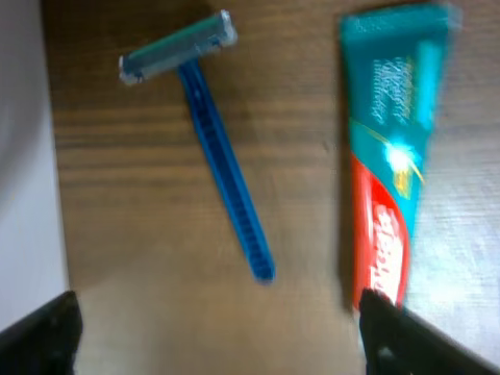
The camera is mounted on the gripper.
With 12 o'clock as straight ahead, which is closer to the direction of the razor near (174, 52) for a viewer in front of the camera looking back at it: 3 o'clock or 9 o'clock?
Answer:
3 o'clock
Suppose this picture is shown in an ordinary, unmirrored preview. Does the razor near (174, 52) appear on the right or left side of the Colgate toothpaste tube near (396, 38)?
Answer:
left
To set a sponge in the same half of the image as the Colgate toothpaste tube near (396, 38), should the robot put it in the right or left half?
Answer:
right
